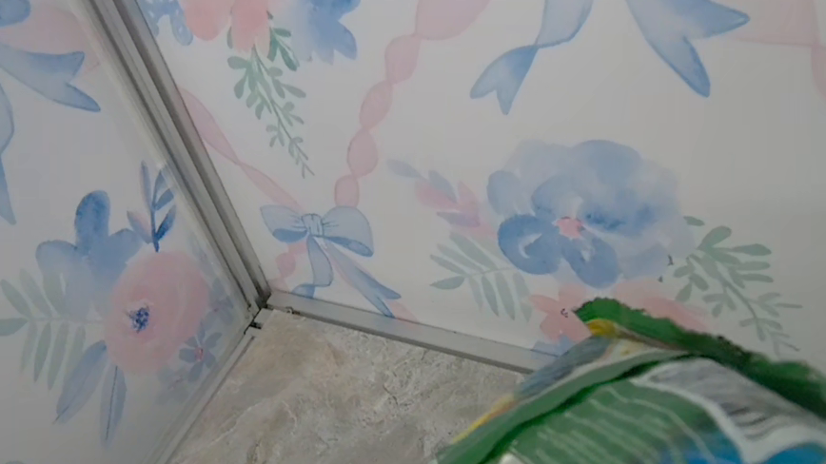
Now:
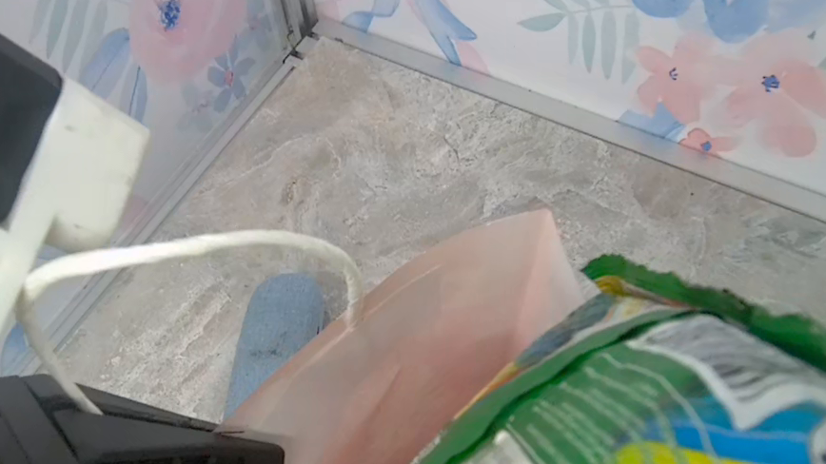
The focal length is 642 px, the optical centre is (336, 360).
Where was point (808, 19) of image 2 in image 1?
[653, 268]
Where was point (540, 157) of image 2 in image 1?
[467, 394]
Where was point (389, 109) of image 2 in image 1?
[334, 367]
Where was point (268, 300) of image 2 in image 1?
out of view
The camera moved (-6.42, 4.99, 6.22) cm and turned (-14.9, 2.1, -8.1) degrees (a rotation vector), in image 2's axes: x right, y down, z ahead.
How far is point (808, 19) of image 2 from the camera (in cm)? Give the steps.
Match in image 1: (653, 268)
Lens distortion: small, but non-square pixels can throw off triangulation
Estimated depth: about 42.5 cm
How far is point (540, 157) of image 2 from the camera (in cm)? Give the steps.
Match in image 1: (467, 394)
Lens distortion: small, but non-square pixels can throw off triangulation
Estimated depth: about 54.7 cm
